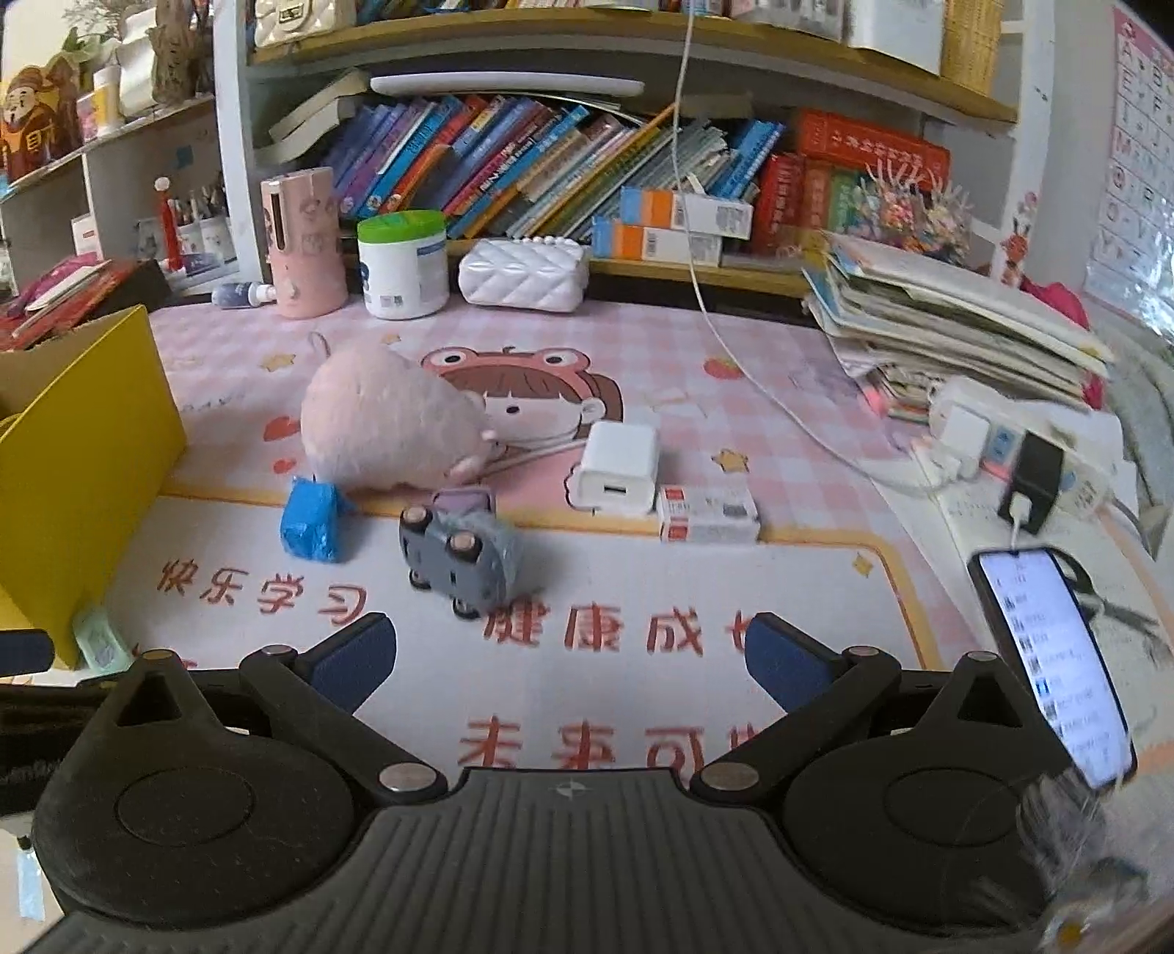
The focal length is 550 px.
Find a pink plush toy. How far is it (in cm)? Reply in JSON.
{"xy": [381, 422], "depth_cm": 26.5}
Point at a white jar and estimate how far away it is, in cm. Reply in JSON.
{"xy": [401, 246], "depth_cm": 47.3}
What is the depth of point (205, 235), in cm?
72.2
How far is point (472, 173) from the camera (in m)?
0.578
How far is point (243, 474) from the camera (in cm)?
32.5
